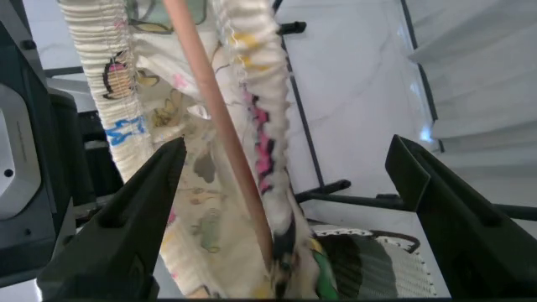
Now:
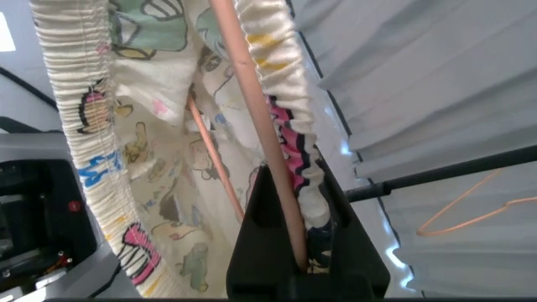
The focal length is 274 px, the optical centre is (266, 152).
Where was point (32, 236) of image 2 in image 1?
[113, 181]
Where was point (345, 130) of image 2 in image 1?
[430, 113]
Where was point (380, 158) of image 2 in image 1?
[468, 154]
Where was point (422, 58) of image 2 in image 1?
out of view
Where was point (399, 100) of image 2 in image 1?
[514, 88]
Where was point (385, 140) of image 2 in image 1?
[480, 134]
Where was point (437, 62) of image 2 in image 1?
out of view
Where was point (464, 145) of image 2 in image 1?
out of view
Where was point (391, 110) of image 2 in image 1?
[498, 98]
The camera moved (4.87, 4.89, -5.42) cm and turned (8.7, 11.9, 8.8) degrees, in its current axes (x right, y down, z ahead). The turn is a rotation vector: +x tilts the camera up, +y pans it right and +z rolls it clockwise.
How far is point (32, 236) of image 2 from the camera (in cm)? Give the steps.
Same point in image 1: (113, 181)
Lens distortion: small
Without the rotation = (113, 181) rotated by (-8.7, -11.9, -8.8) degrees = (31, 265)
Parallax in y = 265 - 236 = 29 px
Pixels from centre = 265 - 152 = 113 px
Depth = (focal length · move down - pixels from centre · move ahead) / parallax = (274 · 4.89 - 113 · (-5.42)) / 29 = (1339.86 - (-612.46)) / 29 = 1952.32 / 29 = 67.3 cm
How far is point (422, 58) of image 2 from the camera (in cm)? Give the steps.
Same point in image 1: out of view, so can't triangulate
Depth ≈ 117.3 cm
